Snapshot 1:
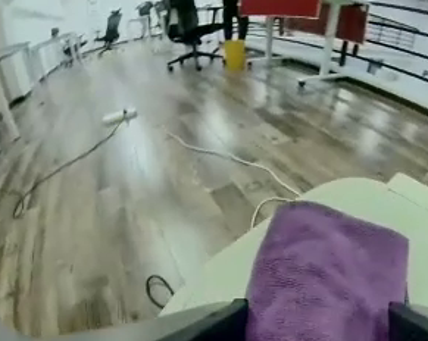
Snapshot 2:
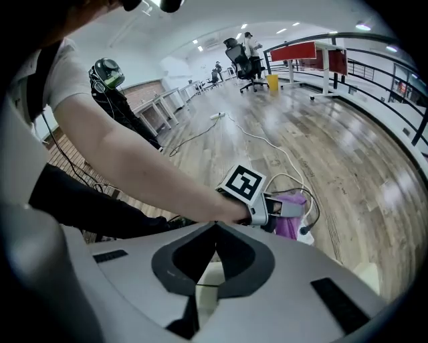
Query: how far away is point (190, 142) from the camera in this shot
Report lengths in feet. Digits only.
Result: 3.9
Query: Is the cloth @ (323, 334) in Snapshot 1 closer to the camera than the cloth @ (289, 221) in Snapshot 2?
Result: yes
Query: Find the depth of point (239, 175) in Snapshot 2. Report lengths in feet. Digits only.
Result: 0.6
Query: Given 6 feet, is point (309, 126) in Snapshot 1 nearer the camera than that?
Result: yes
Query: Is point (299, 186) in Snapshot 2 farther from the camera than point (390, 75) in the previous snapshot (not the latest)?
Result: no
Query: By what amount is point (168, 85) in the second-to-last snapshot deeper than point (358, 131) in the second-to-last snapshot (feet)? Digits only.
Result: 3.5
